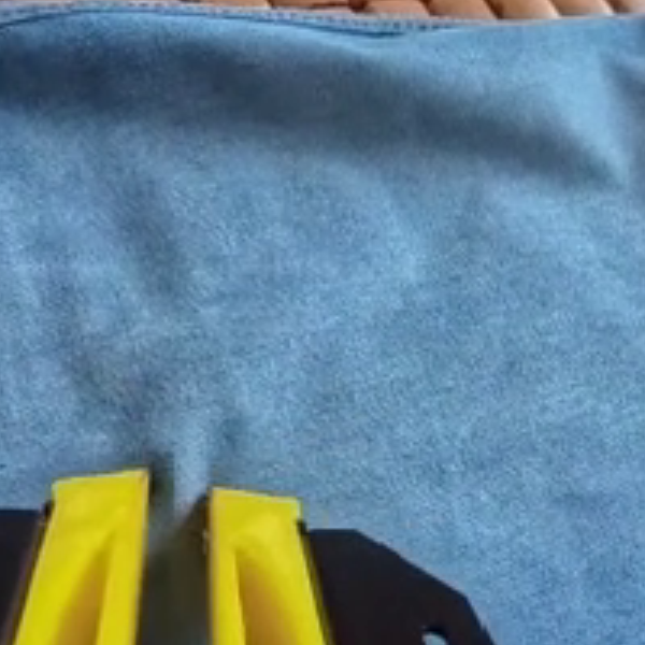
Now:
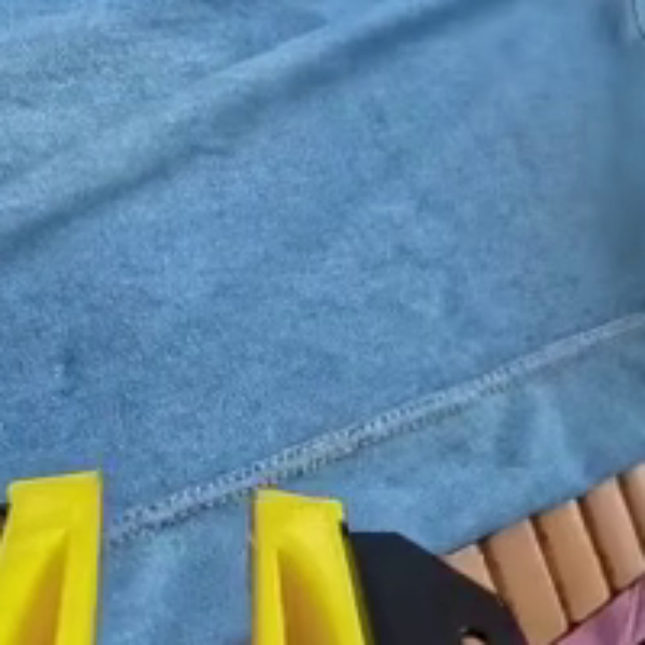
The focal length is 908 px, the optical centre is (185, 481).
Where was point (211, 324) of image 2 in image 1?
out of view
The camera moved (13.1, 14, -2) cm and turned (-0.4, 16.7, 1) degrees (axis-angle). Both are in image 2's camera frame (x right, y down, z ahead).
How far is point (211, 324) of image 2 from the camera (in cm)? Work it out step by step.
Match in image 1: out of view, so can't triangulate
Depth ≈ 25.3 cm
